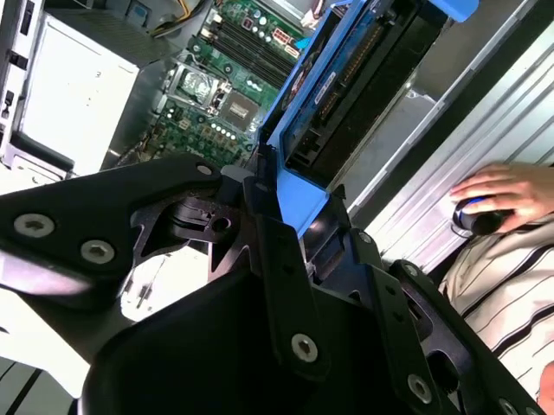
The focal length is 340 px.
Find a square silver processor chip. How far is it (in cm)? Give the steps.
Position in the image: (239, 110)
Opposite edges: (224, 101), (253, 119)
Apparent size = sqrt((253 - 224)**2 + (119 - 101)**2) = 34 px
Actual size ~ 4.3 cm
Depth = focal length * actual size / apparent size = 340 * 4.3 / 34 = 43.0 cm
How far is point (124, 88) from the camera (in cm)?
29.8
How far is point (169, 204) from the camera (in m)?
0.093
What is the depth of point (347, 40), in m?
0.137
